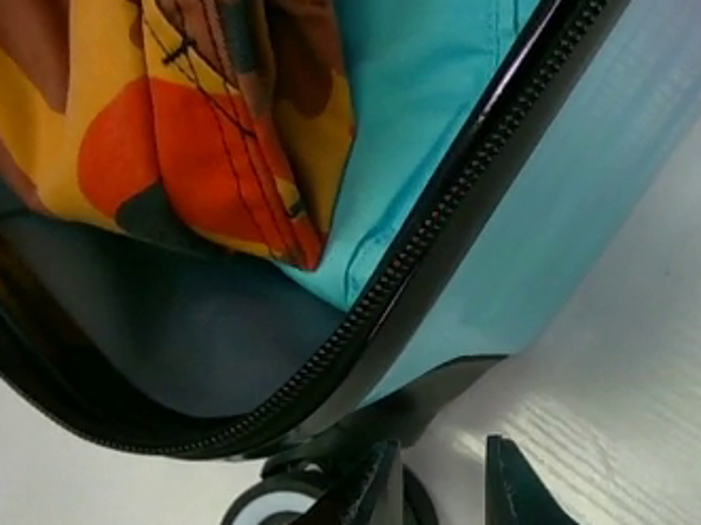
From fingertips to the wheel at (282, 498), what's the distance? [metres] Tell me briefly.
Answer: Around 0.103 metres, I'd say.
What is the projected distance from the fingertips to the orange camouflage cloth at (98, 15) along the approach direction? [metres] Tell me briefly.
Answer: I'd say 0.098 metres.
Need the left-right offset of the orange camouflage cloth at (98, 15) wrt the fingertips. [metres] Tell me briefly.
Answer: 0.079 metres to the left, roughly.
